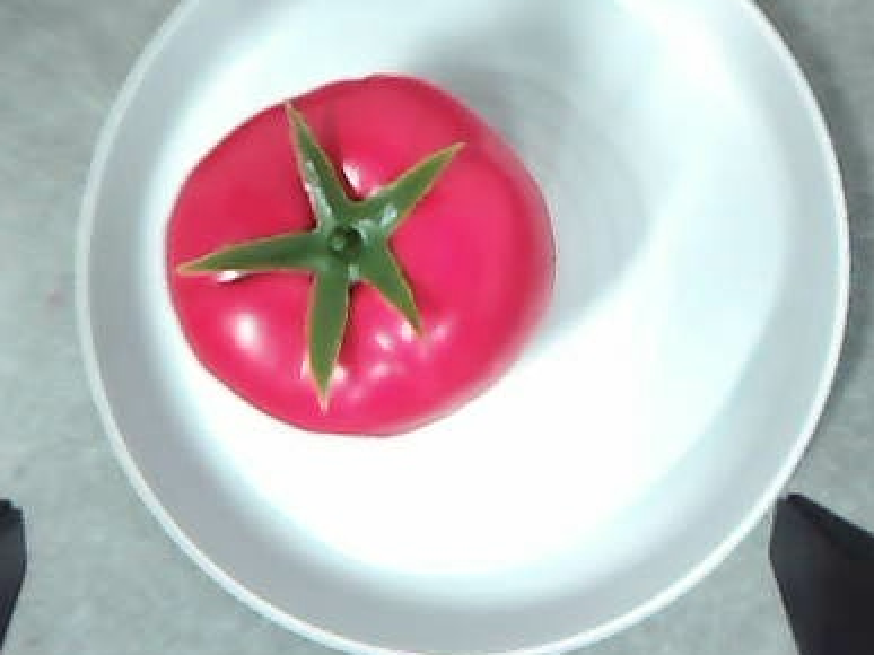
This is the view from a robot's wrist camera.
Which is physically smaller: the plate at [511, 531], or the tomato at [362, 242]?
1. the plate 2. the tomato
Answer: 2
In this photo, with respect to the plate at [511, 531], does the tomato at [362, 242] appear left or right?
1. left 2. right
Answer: 1
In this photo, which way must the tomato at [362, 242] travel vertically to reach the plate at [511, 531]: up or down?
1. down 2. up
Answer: 1
